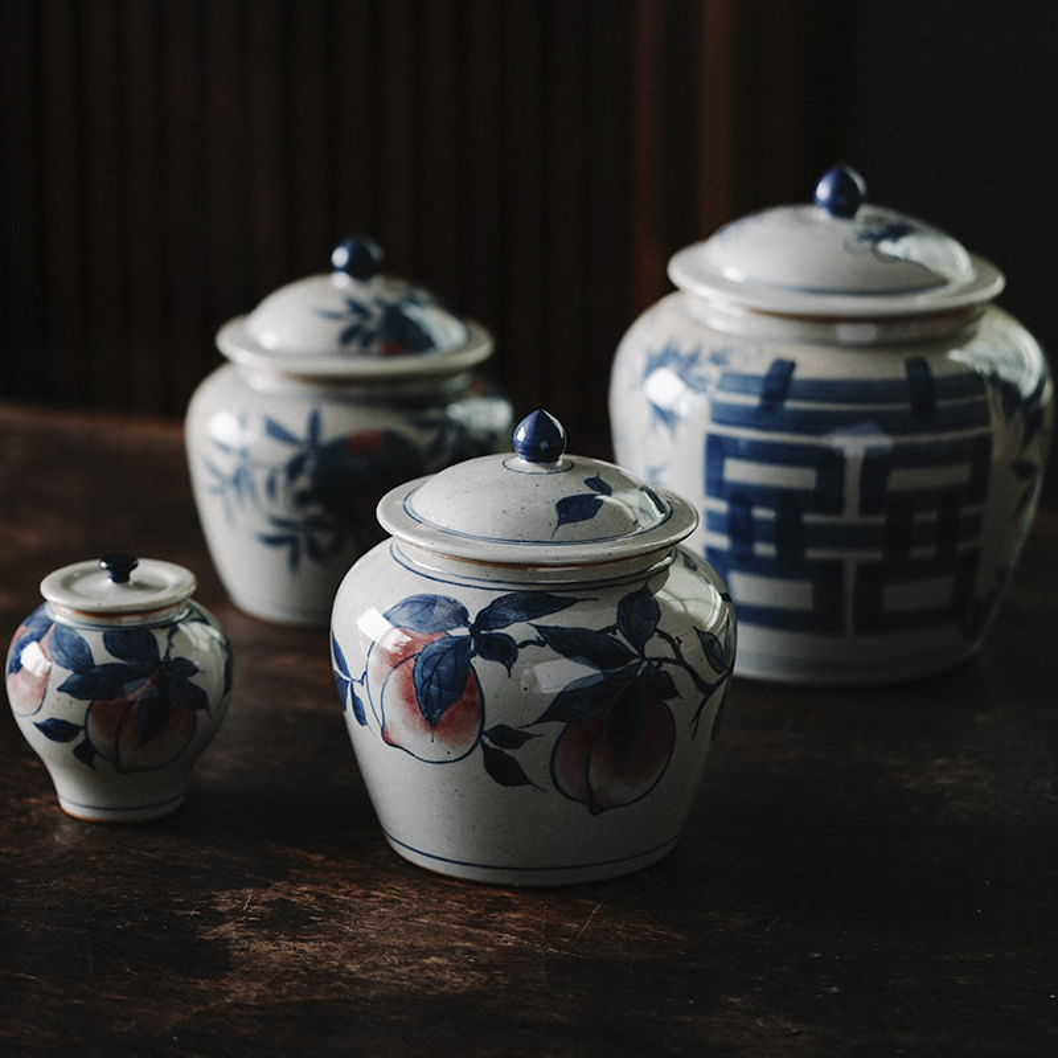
Prompt: What distance is the domed lid seen at (836, 261) from the camera at? A rough figure will do. Use a full sentence.
Response: The z-distance from the camera to the domed lid seen at (836, 261) is 4 ft.

Prompt: Please tell me the depth of the stoneware storage jar seen at (840, 433) as seen from the camera. A rough figure will do. Use a full sentence.
Response: The distance from the camera to the stoneware storage jar seen at (840, 433) is 4 ft.

Prompt: Let me check the distance from the jar base seen at (534, 869) to the stoneware storage jar seen at (840, 433). A rough figure will do. Use a full sentence.
Response: A straight line from the jar base seen at (534, 869) to the stoneware storage jar seen at (840, 433) would be 1 ft long.

